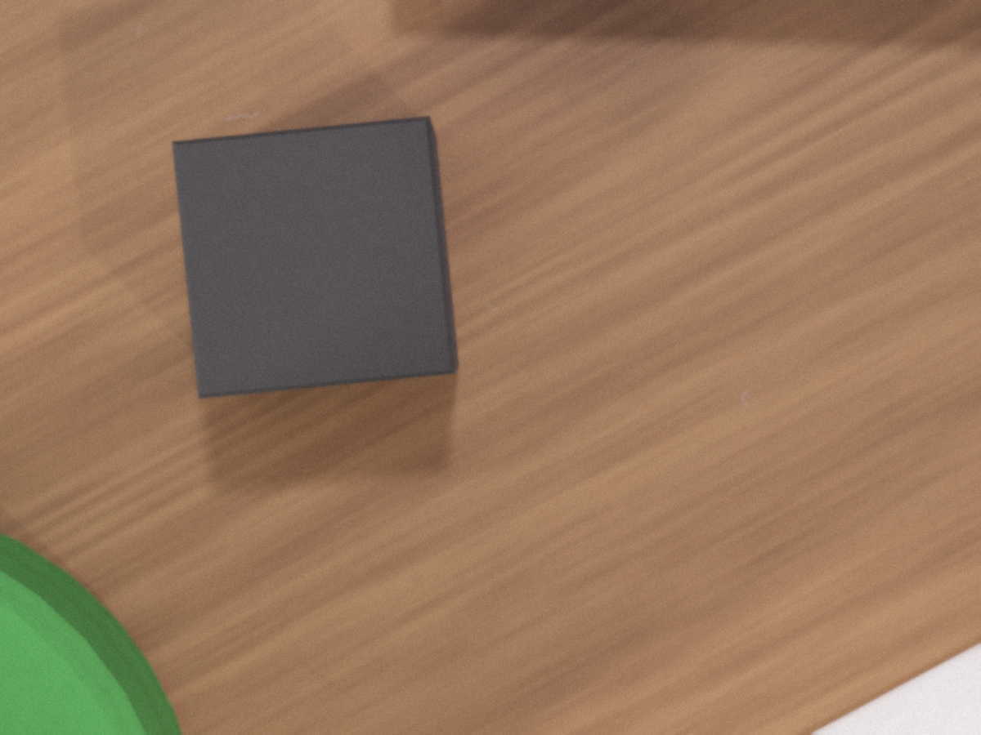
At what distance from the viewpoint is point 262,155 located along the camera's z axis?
0.342 metres

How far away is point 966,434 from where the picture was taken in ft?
1.271

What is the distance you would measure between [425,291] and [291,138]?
0.112 ft

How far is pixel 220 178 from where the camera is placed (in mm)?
342

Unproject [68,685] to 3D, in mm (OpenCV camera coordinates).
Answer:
(-74, 56, 354)

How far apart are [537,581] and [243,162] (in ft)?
0.335

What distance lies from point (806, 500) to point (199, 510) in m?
0.116

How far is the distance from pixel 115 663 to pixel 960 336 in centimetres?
16.9

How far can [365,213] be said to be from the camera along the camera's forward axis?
1.122ft

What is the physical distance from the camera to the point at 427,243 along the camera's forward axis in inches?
13.47

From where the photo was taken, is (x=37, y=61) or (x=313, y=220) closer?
(x=313, y=220)

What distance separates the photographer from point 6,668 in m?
0.354

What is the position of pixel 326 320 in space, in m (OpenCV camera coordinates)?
(-0.028, -0.008, 0.343)

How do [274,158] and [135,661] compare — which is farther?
[135,661]

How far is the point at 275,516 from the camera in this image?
388 millimetres

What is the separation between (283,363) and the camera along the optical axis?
343 millimetres

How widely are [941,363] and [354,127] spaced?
0.408 feet

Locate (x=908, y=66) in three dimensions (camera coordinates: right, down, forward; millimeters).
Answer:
(79, -57, 385)

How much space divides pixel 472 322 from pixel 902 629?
10.1 centimetres

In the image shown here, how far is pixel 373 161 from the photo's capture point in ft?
1.121

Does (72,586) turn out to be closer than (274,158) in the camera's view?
No
